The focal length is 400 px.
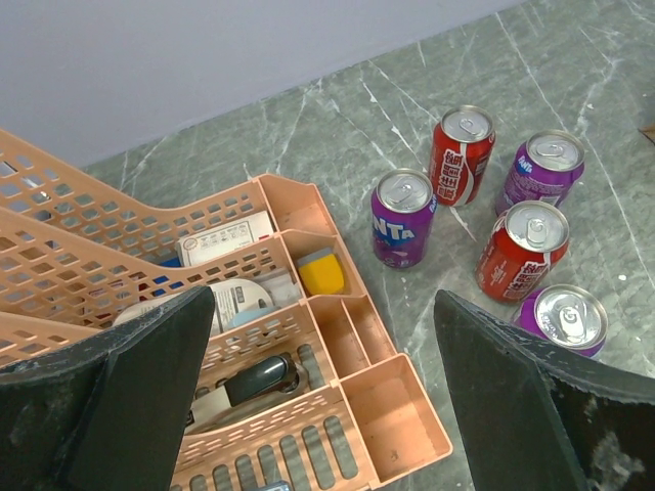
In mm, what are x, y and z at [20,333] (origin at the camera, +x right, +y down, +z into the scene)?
(-197, 55, 256)

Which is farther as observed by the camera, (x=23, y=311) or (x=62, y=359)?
(x=23, y=311)

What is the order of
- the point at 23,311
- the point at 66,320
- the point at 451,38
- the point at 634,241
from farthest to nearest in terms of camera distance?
the point at 451,38
the point at 634,241
the point at 66,320
the point at 23,311

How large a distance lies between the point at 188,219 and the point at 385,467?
0.33 meters

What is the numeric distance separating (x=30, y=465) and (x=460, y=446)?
0.39 meters

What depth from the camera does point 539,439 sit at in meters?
0.08

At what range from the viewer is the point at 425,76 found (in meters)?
0.63

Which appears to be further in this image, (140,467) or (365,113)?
(365,113)

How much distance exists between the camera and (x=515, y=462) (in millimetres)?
88

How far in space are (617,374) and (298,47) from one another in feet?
2.08

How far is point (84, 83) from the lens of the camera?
0.53 metres

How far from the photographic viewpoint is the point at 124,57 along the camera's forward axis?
1.711 feet

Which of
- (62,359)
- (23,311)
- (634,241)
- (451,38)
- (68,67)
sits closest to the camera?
(62,359)

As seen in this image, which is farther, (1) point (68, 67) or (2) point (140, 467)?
(1) point (68, 67)

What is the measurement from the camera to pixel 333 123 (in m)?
0.60

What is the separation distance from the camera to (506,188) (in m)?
0.45

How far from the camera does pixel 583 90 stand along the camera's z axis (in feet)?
1.89

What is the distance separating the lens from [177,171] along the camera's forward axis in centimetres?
59.3

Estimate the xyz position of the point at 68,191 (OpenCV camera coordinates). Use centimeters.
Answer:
(-24.9, -5.4, 38.2)

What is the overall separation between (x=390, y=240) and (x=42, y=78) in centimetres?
48.5

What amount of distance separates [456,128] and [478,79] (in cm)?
25.2

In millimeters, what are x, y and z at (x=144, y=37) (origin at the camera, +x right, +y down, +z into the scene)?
(-234, -272, 511)

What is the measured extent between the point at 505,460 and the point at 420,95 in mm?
598
